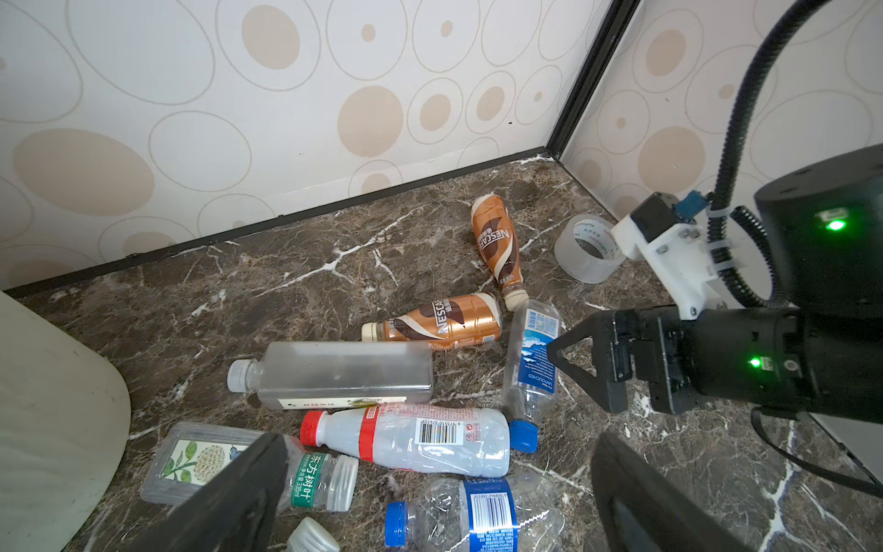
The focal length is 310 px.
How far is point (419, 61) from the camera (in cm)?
43.7
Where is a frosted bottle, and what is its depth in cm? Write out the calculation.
Pixel: (421, 438)
Opposite edges: (301, 430), (509, 444)
Span in the image = sqrt((509 - 301)**2 + (444 - 430)**2) = 208 px
True span ~ 20.2 cm
Depth = focal length * true span / span in the image = 310 * 20.2 / 208 = 30.1 cm
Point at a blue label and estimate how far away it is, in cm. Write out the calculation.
Pixel: (489, 495)
Opposite edges: (468, 517), (515, 513)
Span in the image = sqrt((515 - 468)**2 + (517 - 513)**2) = 47 px
True span ~ 4.0 cm
Depth = focal length * true span / span in the image = 310 * 4.0 / 47 = 26.4 cm
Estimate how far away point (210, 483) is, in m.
0.072
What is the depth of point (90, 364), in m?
0.282
